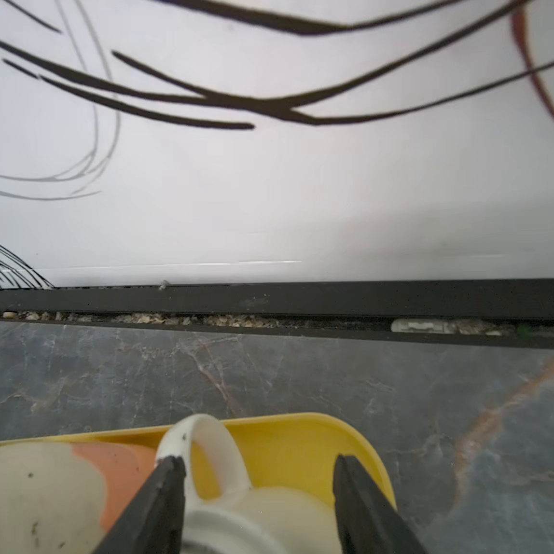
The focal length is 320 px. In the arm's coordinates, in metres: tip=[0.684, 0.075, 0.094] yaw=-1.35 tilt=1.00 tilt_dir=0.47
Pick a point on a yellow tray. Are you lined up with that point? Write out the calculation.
Yellow tray: at (290, 447)
Where the gripper would land, going straight down: (309, 472)
Offset right in the picture ~ -0.009 m
Offset up in the picture ~ 0.010 m
Picture right, in the arm's axes = (cos(yaw), sin(yaw)) = (cos(-1.35), sin(-1.35)) = (0.219, -0.976)
Picture up, in the arm's axes = (-sin(yaw), cos(yaw)) = (0.976, 0.219)
Move = offset right * picture right + offset up * picture up = -0.009 * (0.219, -0.976) + 0.010 * (0.976, 0.219) = (0.008, 0.011) m
Goal = tip + move = (0.684, 0.075) + (0.008, 0.011) = (0.692, 0.086) m
Length of the move = sqrt(0.008**2 + 0.011**2) = 0.014 m
Lined up (within 0.02 m)? 0.014 < 0.02, so yes
